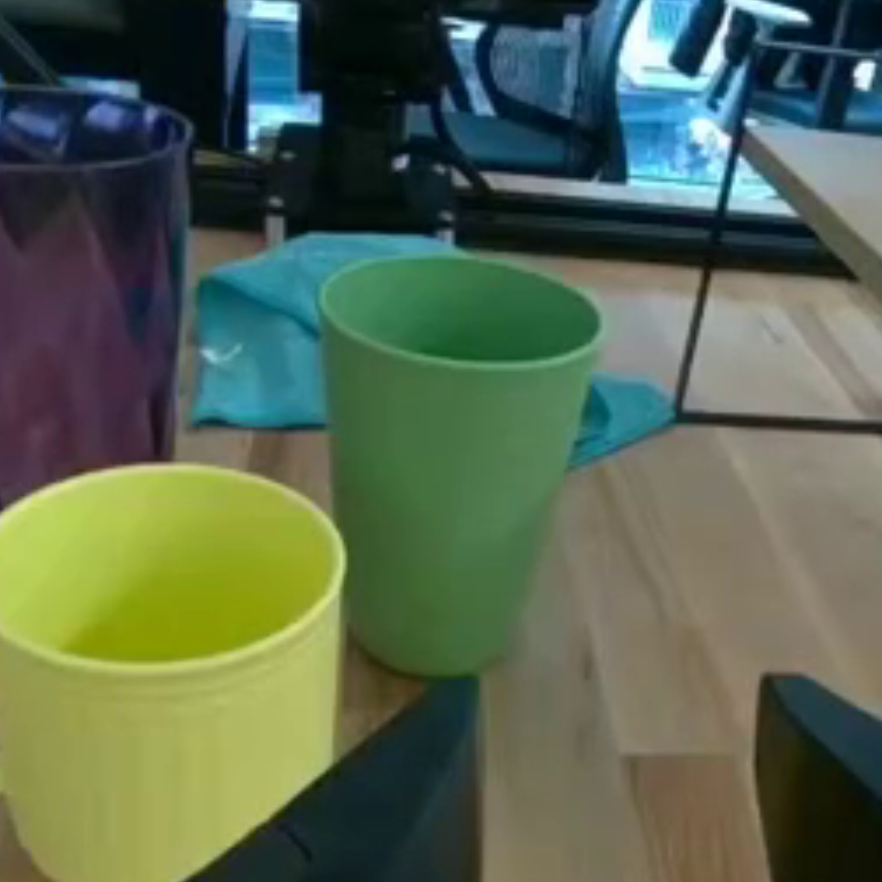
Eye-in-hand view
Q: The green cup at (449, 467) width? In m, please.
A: 0.071m
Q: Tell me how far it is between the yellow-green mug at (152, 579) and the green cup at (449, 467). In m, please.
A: 0.088m
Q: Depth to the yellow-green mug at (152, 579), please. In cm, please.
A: 31.1cm
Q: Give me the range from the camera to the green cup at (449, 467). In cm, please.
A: 32.6cm
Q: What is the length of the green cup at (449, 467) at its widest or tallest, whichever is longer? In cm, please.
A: 13.5cm
